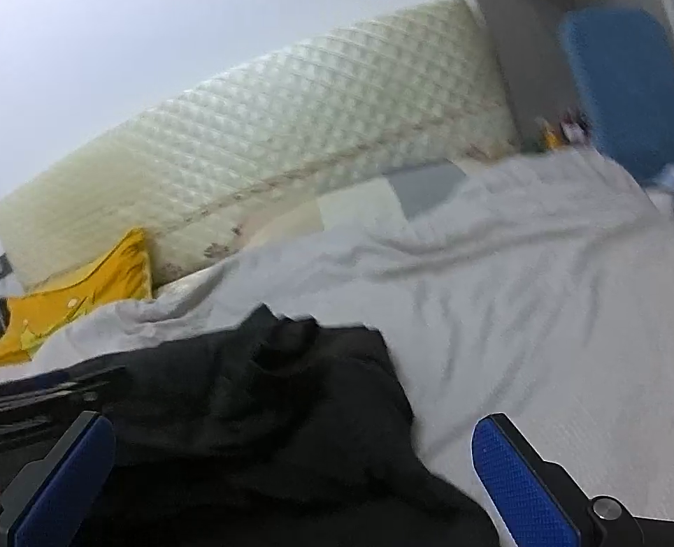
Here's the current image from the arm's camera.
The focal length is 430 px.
In this image, the depth of the surface at (262, 386) is roughly 32.1 cm.
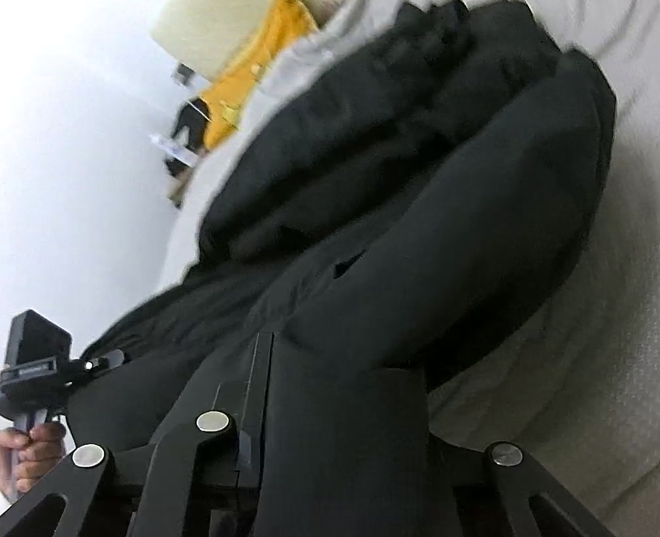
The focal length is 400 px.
In this image, the depth of the surface at (218, 123) is roughly 132.7 cm.
